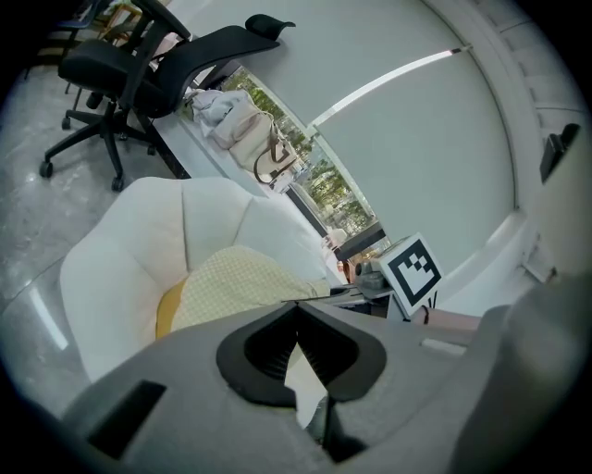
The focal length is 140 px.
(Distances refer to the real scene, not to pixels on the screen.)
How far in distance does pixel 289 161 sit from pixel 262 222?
42.0cm

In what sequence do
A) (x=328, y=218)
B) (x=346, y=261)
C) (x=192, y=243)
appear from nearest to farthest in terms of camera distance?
1. (x=192, y=243)
2. (x=346, y=261)
3. (x=328, y=218)

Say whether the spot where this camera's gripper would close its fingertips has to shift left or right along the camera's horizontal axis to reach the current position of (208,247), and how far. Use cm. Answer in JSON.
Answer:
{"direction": "left", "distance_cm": 28.6}

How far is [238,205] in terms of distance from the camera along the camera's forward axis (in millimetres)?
491

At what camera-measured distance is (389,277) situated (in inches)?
4.62

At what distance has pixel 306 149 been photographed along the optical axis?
42.36 inches

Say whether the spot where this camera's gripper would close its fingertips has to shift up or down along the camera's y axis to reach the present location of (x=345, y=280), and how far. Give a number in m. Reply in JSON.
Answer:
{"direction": "down", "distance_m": 0.281}

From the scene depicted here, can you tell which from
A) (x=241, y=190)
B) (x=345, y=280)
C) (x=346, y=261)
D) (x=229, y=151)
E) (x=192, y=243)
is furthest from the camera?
(x=346, y=261)

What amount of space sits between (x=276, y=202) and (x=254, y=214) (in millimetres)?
126

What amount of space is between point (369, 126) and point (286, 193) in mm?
672

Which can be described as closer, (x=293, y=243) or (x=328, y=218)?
(x=293, y=243)

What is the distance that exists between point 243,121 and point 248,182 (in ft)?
0.939

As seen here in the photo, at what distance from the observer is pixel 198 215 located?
378 millimetres

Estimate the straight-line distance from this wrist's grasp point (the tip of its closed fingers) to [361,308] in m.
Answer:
0.077

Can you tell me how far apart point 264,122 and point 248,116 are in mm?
81

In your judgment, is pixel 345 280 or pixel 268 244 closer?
pixel 268 244

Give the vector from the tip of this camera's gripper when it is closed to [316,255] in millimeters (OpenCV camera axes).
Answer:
(94, 47, 533)

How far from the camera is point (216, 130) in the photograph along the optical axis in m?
0.503

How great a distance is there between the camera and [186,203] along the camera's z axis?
0.351 m

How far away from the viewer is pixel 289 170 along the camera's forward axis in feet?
2.312

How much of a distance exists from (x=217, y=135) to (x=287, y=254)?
0.629 meters

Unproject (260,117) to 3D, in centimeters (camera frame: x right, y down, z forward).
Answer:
(-16.0, -54.1, 53.0)

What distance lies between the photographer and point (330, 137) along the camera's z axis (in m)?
0.692

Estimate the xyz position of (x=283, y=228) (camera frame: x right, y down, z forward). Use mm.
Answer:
(-49, -23, 594)

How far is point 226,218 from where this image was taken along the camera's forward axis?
453 millimetres

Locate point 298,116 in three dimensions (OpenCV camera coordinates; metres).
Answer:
(0.019, -0.667, 0.659)

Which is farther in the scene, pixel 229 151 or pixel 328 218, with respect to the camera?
pixel 328 218
